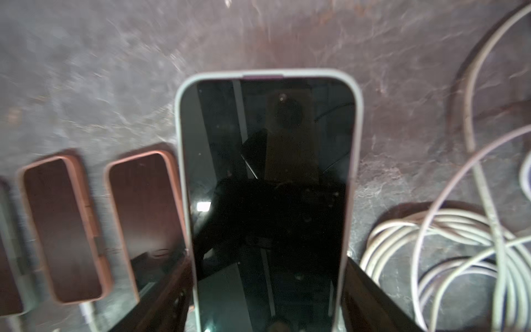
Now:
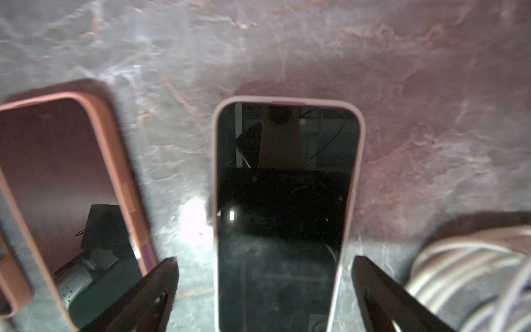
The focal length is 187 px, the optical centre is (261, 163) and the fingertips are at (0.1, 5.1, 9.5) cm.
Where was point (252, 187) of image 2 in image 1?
[249, 196]
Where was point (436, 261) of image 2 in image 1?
[377, 238]
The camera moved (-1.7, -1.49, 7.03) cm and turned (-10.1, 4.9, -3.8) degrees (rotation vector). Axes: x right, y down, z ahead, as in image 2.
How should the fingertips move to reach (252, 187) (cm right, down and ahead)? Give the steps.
In image 1: (249, 196)
Lens distortion: small
Without the rotation = (249, 196) rotated by (10.1, -4.9, 3.8) degrees = (232, 161)
Parallax in y = 161 - 187 = -26 px
Pixels from centre = 161 - 163 = -2 px
Depth = (focal length * move down - pixels from centre * move ahead) / parallax = (187 * (-1.49) - (-2) * 7.03) / (-26) = (-278.63 - (-14.06)) / (-26) = -264.57 / (-26) = 10.2 cm
Right of the camera = (x - centre x) * depth / focal length = (252 - 261) * 10.2 / 187 = -0.5 cm
Down from the camera = (y - centre y) * depth / focal length = (187 - 163) * 10.2 / 187 = 1.3 cm
Offset = (right, down, depth) - fingertips = (-0.5, 1.3, 10.2) - (0.1, 5.1, 9.5) = (-0.6, -3.8, 0.7) cm
Between the fingers? no
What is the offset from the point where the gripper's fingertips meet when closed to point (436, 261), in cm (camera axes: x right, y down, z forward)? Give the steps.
In image 1: (377, 238)
Lens distortion: small
Without the rotation = (377, 238) rotated by (10.1, -4.9, 3.8) degrees = (347, 206)
Parallax in x = 347 - 436 = -89 px
Pixels from centre = 347 - 261 = 86 px
Depth = (focal length * move right - pixels from centre * move ahead) / parallax = (187 * (-1.7) - 86 * 7.03) / (-89) = (-317.9 - 604.58) / (-89) = -922.48 / (-89) = 10.4 cm
Right of the camera ~ 9.8 cm
Down from the camera ~ 5.1 cm
Offset = (right, down, depth) - fingertips = (9.8, 5.1, 10.4) - (0.1, 5.1, 9.5) = (9.7, 0.0, 0.9) cm
Between the fingers? no
